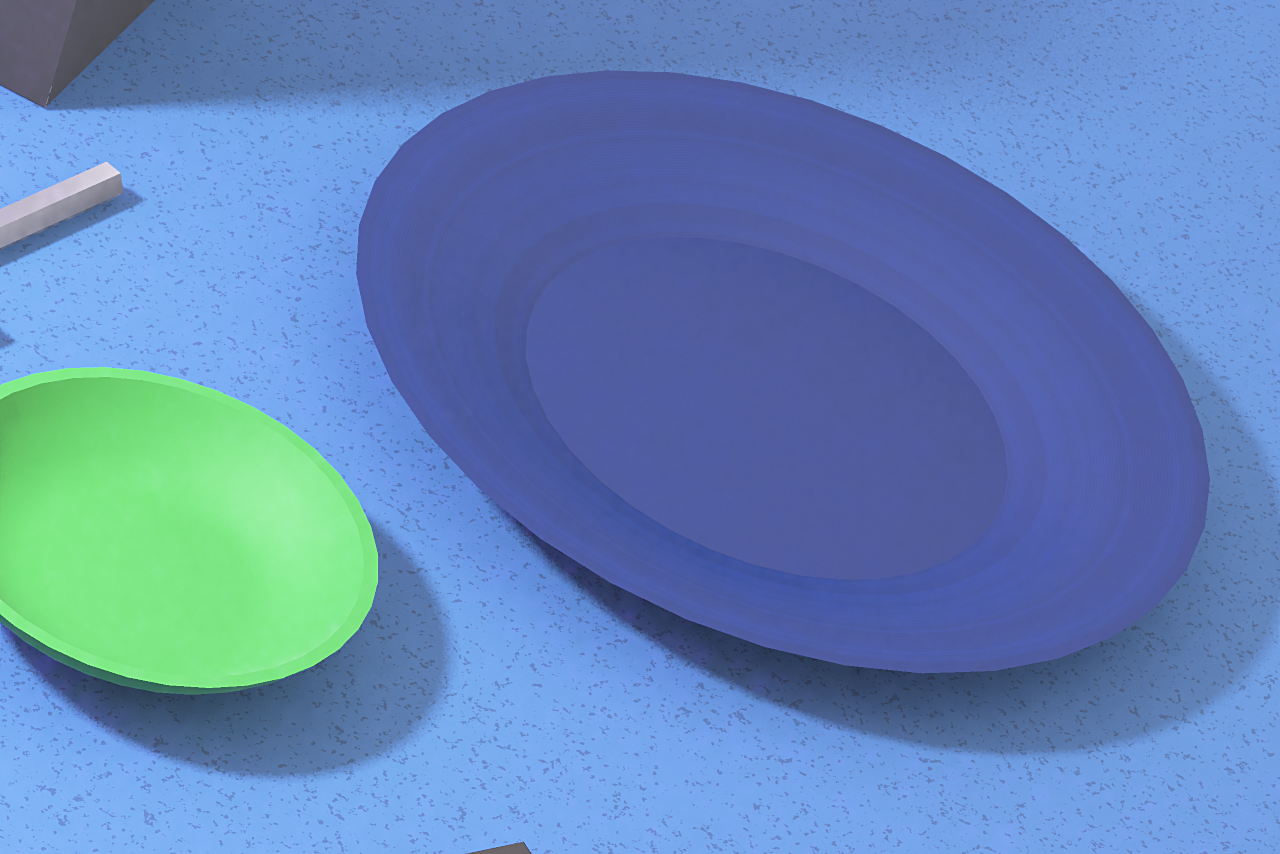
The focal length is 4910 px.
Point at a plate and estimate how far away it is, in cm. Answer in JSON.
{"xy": [782, 371], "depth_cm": 109.0}
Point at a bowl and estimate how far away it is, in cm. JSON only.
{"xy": [172, 534], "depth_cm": 98.7}
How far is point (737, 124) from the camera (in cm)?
113.7
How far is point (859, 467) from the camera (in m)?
1.072
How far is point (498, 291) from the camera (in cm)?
107.4
